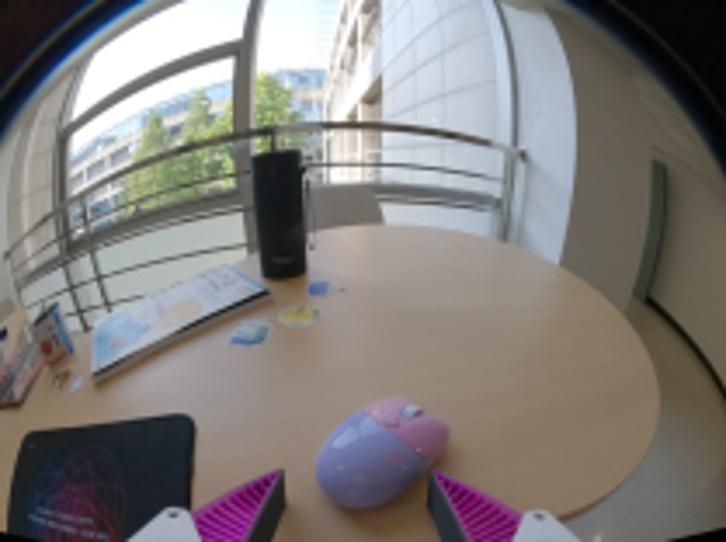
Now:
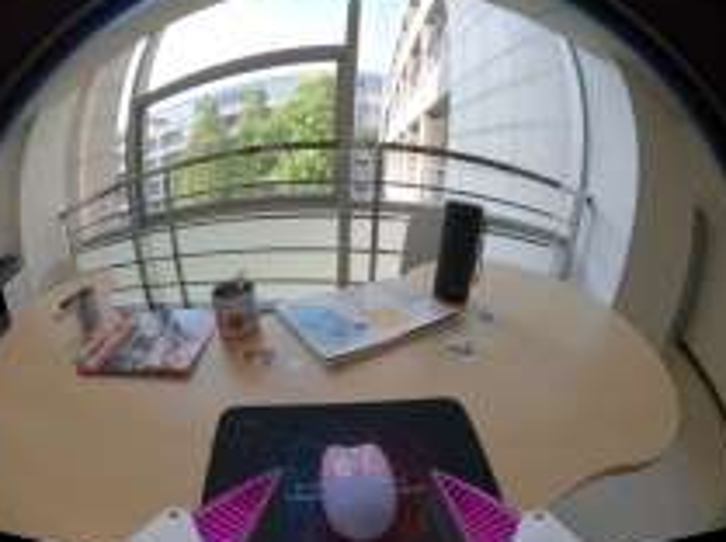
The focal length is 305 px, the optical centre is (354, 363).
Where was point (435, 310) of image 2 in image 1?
[242, 293]
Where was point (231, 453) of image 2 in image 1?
[20, 473]
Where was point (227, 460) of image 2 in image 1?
[18, 479]
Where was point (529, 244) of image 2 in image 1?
[464, 210]
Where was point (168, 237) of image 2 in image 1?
[89, 260]
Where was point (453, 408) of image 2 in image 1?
[178, 429]
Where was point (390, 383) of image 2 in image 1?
[133, 398]
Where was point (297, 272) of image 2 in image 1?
hidden
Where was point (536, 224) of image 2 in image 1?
[468, 188]
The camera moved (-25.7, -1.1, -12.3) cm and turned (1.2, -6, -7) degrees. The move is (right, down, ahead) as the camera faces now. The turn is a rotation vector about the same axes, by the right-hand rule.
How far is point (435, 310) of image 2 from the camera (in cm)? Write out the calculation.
Match in image 1: (242, 293)
Lens distortion: too large to triangulate
Depth by eye ≈ 55.3 cm
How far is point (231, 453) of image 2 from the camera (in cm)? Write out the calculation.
Match in image 1: (20, 473)
Lens distortion: too large to triangulate
Depth by eye ≈ 29.9 cm
